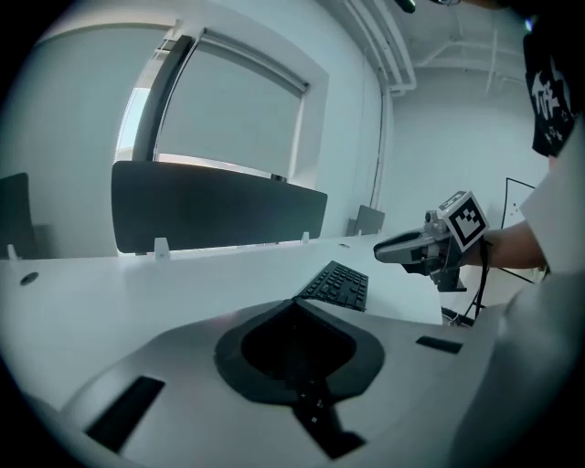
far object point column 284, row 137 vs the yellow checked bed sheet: Yellow checked bed sheet not found
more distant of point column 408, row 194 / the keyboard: Point column 408, row 194
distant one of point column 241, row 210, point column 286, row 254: Point column 286, row 254
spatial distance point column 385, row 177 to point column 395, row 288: 1415 millimeters
